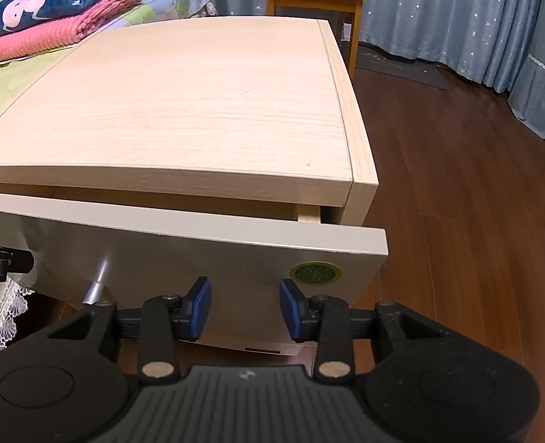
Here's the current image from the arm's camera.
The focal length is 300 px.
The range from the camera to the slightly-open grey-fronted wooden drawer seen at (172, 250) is 14.7 cm.
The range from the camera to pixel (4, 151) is 21.0 cm.
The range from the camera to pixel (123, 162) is 19.2 cm.
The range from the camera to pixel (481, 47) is 139.1 cm.
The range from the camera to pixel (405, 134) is 114.6 cm.
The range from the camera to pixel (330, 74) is 28.0 cm.
